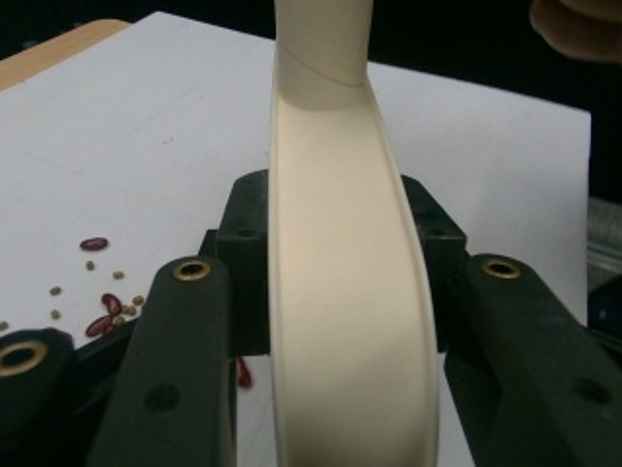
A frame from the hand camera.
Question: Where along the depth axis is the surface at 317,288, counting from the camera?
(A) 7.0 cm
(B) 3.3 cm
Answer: A

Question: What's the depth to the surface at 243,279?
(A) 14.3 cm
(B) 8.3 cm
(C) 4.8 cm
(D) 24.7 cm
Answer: B

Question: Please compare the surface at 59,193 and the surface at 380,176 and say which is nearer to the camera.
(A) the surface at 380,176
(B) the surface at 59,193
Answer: A

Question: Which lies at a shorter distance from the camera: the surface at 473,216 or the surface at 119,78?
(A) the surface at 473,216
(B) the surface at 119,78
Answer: A

